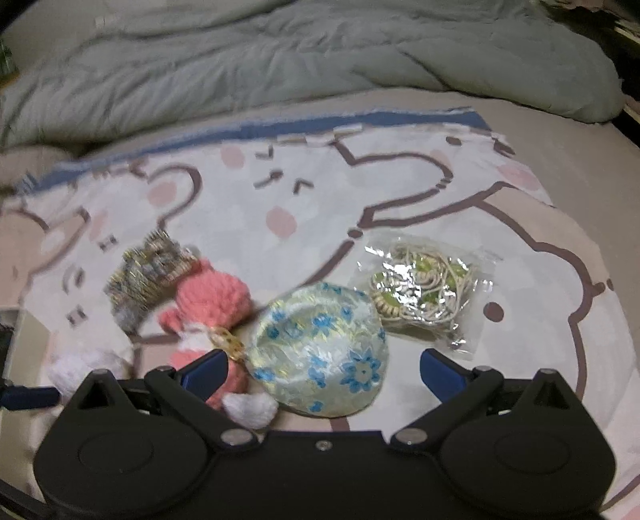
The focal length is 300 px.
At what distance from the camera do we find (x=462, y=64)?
463 millimetres

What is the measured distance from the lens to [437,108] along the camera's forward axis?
0.45 metres

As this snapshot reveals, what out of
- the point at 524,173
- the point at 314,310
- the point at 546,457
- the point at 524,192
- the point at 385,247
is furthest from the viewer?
the point at 524,173

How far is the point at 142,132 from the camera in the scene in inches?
19.27

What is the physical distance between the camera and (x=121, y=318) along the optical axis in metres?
0.22

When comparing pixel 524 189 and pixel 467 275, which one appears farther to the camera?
pixel 524 189

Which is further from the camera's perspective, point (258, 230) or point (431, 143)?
point (431, 143)

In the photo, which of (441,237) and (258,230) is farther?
(258,230)

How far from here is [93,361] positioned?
17.0cm

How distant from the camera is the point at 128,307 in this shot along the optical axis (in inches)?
8.69

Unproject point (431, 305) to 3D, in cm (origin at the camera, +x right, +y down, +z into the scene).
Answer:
(7.4, 2.0, 20.2)

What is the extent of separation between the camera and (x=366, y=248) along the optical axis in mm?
266

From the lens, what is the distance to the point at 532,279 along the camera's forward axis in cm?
23.4

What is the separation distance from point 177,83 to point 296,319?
1.827 ft

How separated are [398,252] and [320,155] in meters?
0.19

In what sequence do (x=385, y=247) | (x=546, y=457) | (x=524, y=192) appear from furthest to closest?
(x=524, y=192), (x=385, y=247), (x=546, y=457)

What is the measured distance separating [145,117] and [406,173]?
1.712ft

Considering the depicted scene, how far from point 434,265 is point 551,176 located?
0.32 meters

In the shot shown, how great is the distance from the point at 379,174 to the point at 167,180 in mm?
269

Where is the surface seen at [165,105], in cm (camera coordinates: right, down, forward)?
(-32.0, -34.2, 45.4)

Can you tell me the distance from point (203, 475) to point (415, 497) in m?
0.04

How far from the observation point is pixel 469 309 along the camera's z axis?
0.22m

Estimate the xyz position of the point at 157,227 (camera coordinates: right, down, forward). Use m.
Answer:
(-0.192, -0.058, 0.298)
